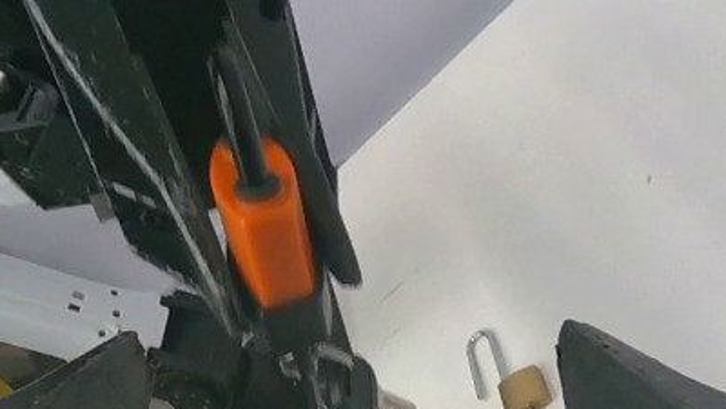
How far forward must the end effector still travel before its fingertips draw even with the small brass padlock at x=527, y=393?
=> About 0.139 metres.
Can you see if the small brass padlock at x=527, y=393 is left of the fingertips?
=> No
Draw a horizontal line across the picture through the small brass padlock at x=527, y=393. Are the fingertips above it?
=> Yes.
